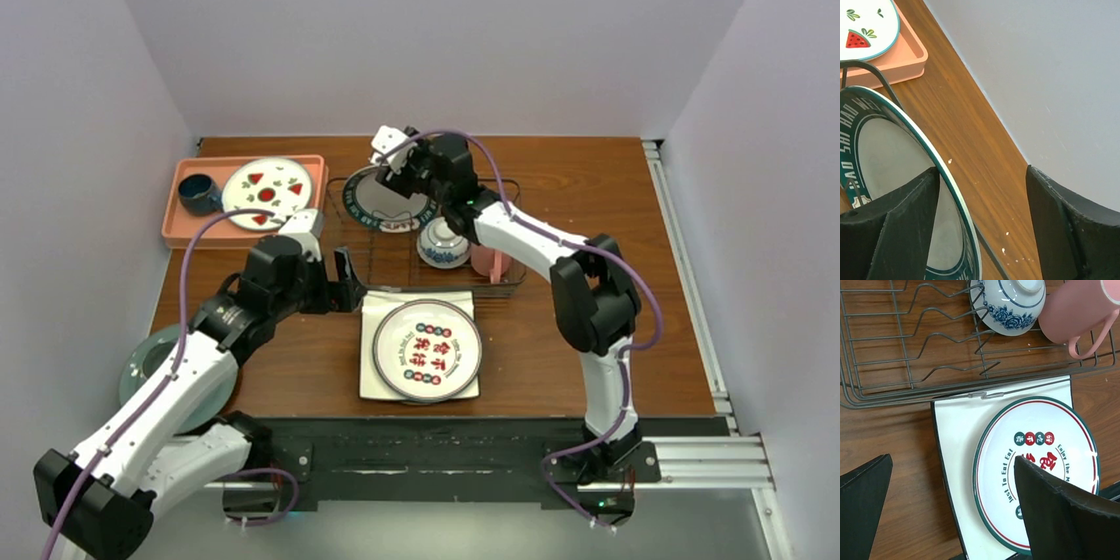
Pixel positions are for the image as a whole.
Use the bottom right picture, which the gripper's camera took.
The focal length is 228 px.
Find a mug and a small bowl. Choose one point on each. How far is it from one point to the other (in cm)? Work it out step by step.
Mug: pixel (1072, 309), depth ≈ 31.4 cm
Small bowl: pixel (1007, 306), depth ≈ 30.5 cm
Difference across the image ≈ 9.2 cm
Depth difference = 31.4 - 30.5 = 0.9 cm
Total distance = √(difference across the image² + depth difference²) = √(9.2² + 0.9²) = 9.2 cm
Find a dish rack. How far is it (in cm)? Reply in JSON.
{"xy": [908, 391], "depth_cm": 30.8}
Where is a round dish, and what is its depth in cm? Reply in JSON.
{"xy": [1002, 463], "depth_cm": 28.8}
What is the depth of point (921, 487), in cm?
31.3
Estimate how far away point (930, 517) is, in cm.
31.5
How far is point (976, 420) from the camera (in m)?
0.273
